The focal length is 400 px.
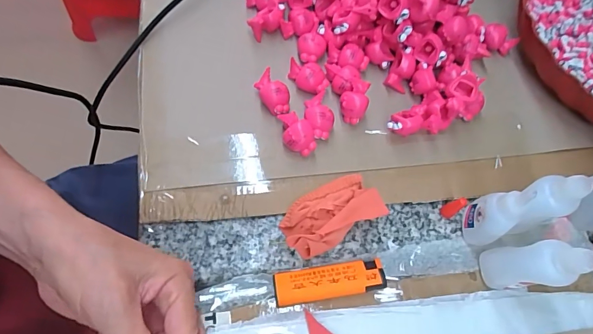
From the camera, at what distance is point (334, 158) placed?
0.33 metres

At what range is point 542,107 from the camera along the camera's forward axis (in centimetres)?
36.8

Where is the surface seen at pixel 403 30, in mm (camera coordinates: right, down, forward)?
(91, -115, 339)

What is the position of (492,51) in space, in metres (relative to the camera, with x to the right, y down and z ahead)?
(0.189, -0.111, 0.386)

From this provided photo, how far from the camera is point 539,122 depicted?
1.182ft

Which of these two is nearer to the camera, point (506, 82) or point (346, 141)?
point (346, 141)

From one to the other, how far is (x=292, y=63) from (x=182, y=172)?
0.431 ft

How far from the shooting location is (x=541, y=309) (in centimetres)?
30.2

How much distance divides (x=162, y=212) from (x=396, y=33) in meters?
0.24

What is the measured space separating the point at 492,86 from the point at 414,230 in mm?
161

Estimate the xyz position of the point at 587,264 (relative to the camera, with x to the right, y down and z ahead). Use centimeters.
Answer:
(17.4, 5.8, 23.9)

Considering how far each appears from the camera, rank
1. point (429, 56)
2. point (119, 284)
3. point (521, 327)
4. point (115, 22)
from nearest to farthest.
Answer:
point (119, 284) → point (521, 327) → point (429, 56) → point (115, 22)

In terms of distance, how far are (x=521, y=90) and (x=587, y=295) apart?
183mm

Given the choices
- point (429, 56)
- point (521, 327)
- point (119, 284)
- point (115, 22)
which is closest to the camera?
point (119, 284)

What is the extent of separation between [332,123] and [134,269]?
0.18m

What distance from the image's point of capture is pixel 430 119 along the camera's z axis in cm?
33.0

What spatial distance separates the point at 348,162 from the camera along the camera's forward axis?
13.05 inches

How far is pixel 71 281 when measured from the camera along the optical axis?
0.21 metres

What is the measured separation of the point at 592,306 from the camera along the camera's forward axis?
306mm

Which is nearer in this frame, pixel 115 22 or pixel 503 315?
pixel 503 315

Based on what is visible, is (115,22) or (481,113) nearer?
(481,113)

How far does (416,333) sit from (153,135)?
0.25 m

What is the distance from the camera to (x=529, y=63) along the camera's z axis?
38.4cm
